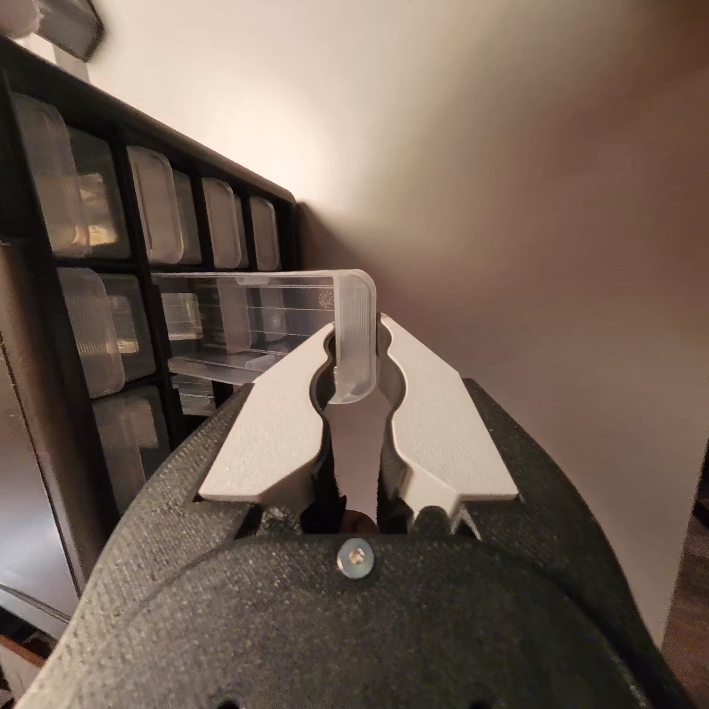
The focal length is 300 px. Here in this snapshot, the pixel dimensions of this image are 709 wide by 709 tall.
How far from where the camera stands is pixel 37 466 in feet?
0.405

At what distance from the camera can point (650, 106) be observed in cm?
19.4

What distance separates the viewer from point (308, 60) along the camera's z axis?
0.838ft

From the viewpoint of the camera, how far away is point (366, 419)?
312mm

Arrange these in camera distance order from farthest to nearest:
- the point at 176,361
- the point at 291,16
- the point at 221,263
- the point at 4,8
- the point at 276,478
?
1. the point at 291,16
2. the point at 221,263
3. the point at 176,361
4. the point at 4,8
5. the point at 276,478

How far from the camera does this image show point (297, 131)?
0.891 feet

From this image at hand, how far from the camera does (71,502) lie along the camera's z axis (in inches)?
4.92

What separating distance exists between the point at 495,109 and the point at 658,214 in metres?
0.135

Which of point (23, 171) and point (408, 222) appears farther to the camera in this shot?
point (408, 222)

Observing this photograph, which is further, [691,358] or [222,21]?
[222,21]

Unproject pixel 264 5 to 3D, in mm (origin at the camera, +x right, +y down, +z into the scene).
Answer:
(-76, -296, 257)

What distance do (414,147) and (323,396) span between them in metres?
0.236

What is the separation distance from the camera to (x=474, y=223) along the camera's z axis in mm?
241

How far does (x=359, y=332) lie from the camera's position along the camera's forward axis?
0.423ft

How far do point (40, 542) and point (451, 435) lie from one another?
0.618 feet

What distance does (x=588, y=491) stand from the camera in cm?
25.6

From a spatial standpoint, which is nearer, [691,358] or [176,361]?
[176,361]

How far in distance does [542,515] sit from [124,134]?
215mm

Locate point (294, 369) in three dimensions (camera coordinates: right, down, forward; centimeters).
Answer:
(-2.0, 0.5, 10.1)

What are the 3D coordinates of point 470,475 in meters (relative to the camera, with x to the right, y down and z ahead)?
(0.026, 0.027, 0.067)

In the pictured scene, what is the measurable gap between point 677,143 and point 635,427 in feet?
0.650

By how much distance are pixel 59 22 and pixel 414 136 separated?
36.3 cm

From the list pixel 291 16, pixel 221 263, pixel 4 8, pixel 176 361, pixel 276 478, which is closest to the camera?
pixel 276 478
